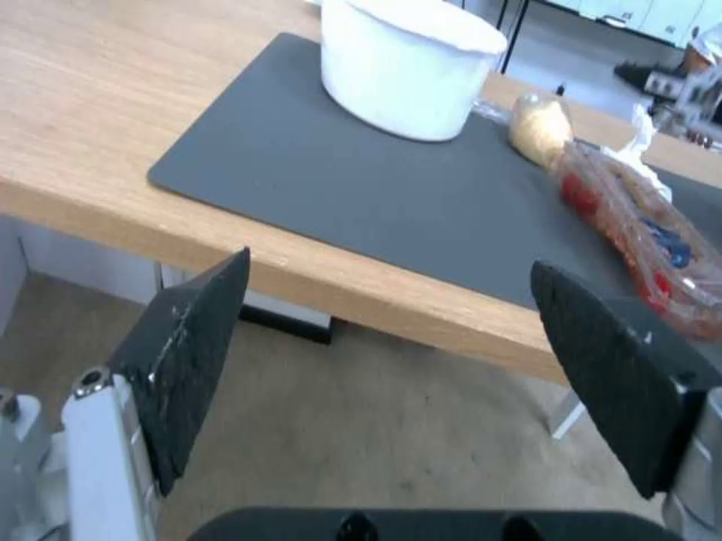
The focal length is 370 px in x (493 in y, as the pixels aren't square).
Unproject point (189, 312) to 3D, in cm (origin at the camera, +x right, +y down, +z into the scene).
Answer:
(-4.2, 0.7, 9.0)

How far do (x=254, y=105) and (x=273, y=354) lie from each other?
88.1 cm

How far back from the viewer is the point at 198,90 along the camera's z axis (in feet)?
1.255

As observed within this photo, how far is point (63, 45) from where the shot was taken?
376 mm

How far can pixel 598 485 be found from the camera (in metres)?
1.172

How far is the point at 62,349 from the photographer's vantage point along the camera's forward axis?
1010 millimetres

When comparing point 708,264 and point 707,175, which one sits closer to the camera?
point 708,264

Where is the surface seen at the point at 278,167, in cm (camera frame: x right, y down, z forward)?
(-7.2, -7.1, 32.6)

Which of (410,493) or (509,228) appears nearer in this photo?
(509,228)

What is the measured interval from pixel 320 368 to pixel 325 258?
3.146 feet

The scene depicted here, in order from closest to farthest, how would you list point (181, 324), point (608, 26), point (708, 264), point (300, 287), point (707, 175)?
1. point (181, 324)
2. point (300, 287)
3. point (708, 264)
4. point (707, 175)
5. point (608, 26)

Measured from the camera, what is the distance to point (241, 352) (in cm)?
116.3

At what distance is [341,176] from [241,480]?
79.7 centimetres

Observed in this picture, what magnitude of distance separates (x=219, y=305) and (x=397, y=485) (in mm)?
1016

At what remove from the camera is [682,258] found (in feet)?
1.068

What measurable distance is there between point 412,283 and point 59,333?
3.880 feet

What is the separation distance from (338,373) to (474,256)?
93.7 cm

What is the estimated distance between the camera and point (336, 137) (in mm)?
388

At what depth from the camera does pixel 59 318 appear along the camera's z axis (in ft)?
3.492

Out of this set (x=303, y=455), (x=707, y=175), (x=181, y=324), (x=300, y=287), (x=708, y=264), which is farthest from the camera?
(x=303, y=455)

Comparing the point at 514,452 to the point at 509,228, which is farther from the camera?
the point at 514,452

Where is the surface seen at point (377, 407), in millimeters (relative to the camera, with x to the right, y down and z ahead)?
(56, 317, 1150)

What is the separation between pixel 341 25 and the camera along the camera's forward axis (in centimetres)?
38.2
